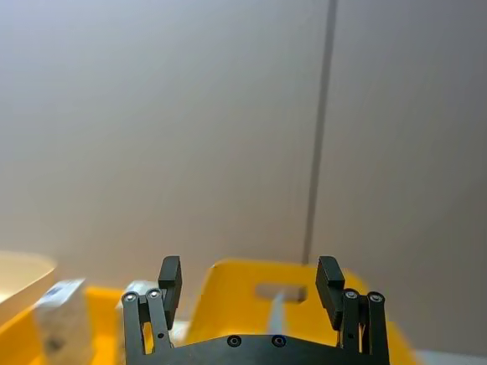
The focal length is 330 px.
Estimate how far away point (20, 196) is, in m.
0.530
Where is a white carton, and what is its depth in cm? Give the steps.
Pixel: (61, 313)
Opposite edges: (39, 334), (90, 327)
Apparent size = sqrt((90 - 39)^2 + (334 - 327)^2) = 51 px
Physical size ≈ 5.9 cm
Depth = focal length * physical size / apparent size = 330 * 5.9 / 51 = 38.2 cm
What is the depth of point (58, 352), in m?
0.366
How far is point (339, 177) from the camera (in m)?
0.461
